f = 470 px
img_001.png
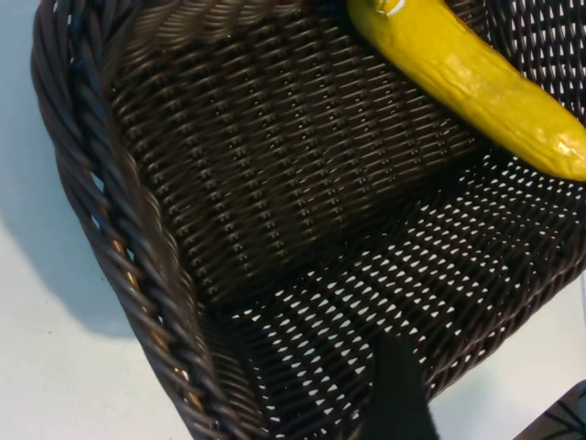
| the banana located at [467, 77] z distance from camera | 25.6 cm. |
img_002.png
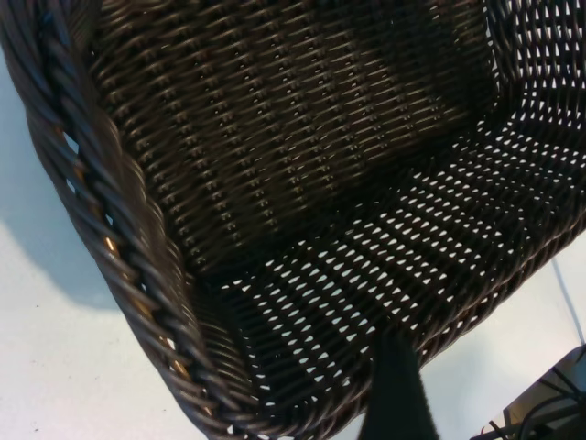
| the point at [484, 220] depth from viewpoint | 23.7 cm. |
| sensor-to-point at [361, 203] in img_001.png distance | 27.3 cm. |
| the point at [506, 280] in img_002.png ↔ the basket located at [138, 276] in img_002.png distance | 15.4 cm. |
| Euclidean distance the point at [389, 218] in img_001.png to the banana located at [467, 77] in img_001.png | 8.8 cm. |
